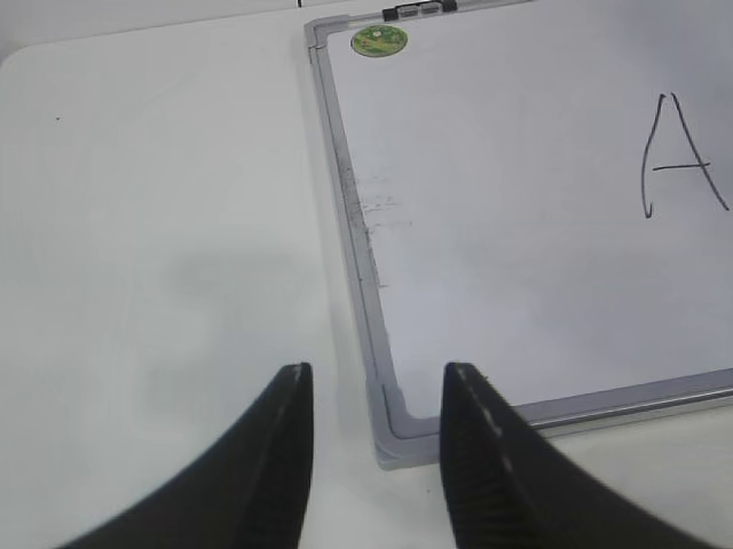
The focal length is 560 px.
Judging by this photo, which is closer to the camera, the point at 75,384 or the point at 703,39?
the point at 75,384

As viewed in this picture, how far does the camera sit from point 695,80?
18.96 inches

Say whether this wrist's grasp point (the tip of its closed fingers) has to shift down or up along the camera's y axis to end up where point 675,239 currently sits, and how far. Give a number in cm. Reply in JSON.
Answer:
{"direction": "up", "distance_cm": 4.6}

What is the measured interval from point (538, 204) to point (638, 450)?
0.18 meters

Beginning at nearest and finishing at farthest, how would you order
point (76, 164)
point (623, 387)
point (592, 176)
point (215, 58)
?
point (623, 387)
point (592, 176)
point (76, 164)
point (215, 58)

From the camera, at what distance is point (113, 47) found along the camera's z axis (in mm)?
600

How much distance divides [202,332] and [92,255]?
0.12 m

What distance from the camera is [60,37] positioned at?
623mm

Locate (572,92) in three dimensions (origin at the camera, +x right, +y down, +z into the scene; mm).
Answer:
(176, -140, 486)

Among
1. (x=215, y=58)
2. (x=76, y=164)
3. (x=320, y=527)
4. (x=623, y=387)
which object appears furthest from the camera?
(x=215, y=58)

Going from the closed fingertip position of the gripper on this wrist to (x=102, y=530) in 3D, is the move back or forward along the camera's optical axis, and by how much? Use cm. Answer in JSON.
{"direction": "back", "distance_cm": 5.6}

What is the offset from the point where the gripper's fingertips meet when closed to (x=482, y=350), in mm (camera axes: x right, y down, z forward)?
(68, 22, 221)

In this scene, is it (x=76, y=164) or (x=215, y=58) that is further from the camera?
(x=215, y=58)

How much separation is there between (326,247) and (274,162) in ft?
0.35

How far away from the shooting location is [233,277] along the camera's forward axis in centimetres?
39.4

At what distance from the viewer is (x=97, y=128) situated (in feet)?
1.69

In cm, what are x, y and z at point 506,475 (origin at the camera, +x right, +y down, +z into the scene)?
(1.9, 3.0, 7.7)

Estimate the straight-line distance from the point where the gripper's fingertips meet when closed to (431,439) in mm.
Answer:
203

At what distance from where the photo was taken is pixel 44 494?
12.17 inches

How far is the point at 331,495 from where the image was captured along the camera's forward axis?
0.30 m

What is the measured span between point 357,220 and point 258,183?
3.69 inches

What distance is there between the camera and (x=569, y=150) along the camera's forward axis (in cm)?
44.3

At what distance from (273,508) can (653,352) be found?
0.31 meters

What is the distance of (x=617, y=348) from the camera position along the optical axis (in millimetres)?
335

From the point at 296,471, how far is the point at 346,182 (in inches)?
14.01

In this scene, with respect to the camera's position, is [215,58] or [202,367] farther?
[215,58]

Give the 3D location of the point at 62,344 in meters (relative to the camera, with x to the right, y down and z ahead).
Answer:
(-0.198, 0.058, 0.370)
